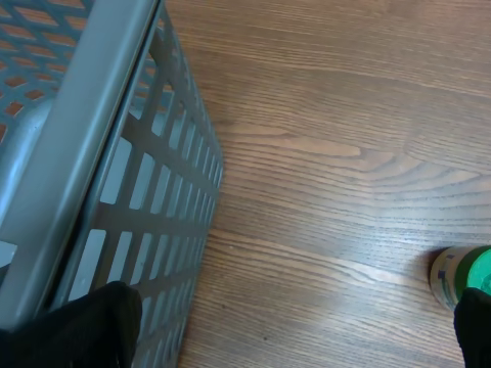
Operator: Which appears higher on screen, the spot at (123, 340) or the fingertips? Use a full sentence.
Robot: In the photo, the fingertips appear higher than the spot at (123, 340).
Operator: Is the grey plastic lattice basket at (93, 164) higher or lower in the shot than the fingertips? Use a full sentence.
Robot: In the shot, the grey plastic lattice basket at (93, 164) appears higher than the fingertips.
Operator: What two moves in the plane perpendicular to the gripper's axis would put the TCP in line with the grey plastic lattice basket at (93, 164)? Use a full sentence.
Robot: To center the grey plastic lattice basket on the tool axis, the gripper moves 50 mm to the left and 40 mm up.
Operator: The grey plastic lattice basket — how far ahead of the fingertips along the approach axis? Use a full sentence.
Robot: The grey plastic lattice basket lies ahead of the gripper tips, along the gripper axis, by 8 mm.
